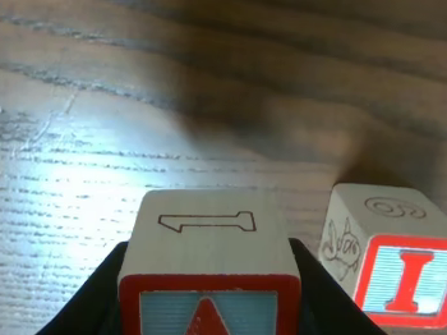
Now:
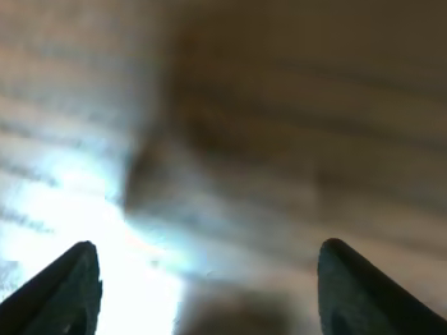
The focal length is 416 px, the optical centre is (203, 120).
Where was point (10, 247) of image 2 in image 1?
[19, 98]
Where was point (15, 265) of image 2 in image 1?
[25, 116]
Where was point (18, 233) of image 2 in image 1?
[27, 85]
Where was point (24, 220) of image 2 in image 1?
[29, 71]
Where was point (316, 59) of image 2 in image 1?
out of view
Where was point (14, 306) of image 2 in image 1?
on the gripper
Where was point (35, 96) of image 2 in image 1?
out of view
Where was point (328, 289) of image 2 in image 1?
on the gripper
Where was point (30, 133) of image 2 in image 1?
out of view
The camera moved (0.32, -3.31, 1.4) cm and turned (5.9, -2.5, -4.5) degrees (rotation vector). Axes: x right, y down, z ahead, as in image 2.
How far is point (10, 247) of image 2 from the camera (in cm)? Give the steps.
Same point in image 1: (19, 98)
Lens distortion: small
With the camera's turn undone = (19, 98) rotated by (-5.9, 2.5, 4.5) degrees = (41, 127)
Disparity in y = 127 - 247 = -120 px
Pixels from centre = 127 - 120 = 7 px
Depth = (focal length * move down - pixels from centre * move ahead) / disparity = (416 * (-3.31) - 7 * 1.4) / (-120) = (-1376.96 - 9.8) / (-120) = -1386.76 / (-120) = 11.6 cm
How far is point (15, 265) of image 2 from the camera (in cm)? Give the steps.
Same point in image 1: (25, 116)
Lens distortion: small
With the camera's turn undone = (25, 116) rotated by (-5.9, 2.5, 4.5) degrees = (45, 146)
Disparity in y = 146 - 265 = -119 px
Pixels from centre = 146 - 120 = 26 px
Depth = (focal length * move down - pixels from centre * move ahead) / disparity = (416 * (-3.31) - 26 * 1.4) / (-119) = (-1376.96 - 36.4) / (-119) = -1413.36 / (-119) = 11.9 cm
